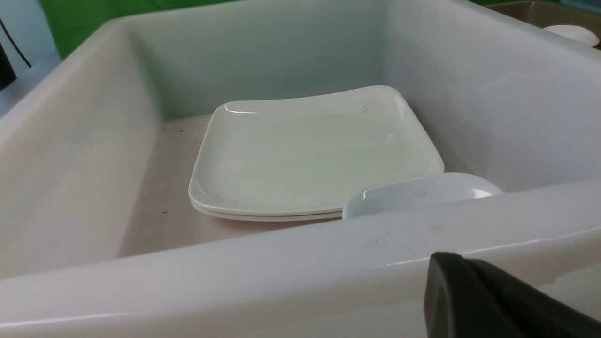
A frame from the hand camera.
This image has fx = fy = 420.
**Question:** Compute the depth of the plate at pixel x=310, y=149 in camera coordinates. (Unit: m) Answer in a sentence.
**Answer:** The z-distance from the camera to the plate at pixel x=310, y=149 is 0.467 m.

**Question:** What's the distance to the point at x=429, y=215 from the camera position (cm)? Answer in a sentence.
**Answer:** Relative to the camera, the point at x=429, y=215 sits at a depth of 16.7 cm.

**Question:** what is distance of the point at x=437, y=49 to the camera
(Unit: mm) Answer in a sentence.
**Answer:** The point at x=437, y=49 is at a depth of 446 mm.

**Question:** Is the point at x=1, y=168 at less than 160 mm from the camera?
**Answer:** no

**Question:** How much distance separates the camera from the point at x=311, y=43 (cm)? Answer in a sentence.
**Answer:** The point at x=311, y=43 is at a depth of 56.7 cm.

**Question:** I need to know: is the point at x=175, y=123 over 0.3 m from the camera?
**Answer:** yes

